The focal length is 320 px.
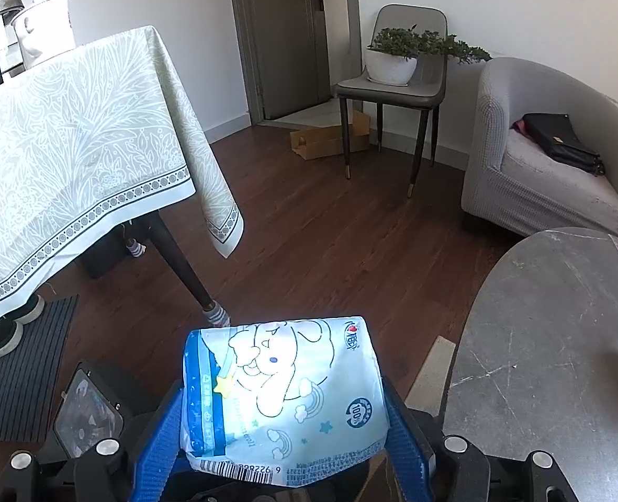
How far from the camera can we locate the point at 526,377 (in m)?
0.14

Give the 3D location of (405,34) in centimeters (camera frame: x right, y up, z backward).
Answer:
(37.5, 82.4, -97.0)

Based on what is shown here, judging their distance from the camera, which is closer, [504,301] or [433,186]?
[504,301]

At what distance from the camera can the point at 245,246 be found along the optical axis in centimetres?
108.4

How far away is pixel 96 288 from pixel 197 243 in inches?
16.21

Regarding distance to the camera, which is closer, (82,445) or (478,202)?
(82,445)

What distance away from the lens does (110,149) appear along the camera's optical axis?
0.37 metres

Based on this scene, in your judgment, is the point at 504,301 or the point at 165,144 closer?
the point at 504,301

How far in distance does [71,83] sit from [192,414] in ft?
1.42

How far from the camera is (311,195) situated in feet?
4.37

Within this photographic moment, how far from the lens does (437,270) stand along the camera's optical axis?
95.3 cm

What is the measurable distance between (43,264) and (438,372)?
0.81 m

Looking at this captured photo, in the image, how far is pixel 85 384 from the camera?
5.57 inches

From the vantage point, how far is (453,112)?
1.37m

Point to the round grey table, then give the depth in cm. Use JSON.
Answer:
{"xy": [543, 363], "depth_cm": 14.6}

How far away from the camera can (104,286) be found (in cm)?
97.0

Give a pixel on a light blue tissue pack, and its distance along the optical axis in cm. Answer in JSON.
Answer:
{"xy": [281, 394], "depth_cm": 10.6}

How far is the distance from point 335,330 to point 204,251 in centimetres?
102.8

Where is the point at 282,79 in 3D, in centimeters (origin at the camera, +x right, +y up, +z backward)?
(-17.2, 131.2, -219.2)
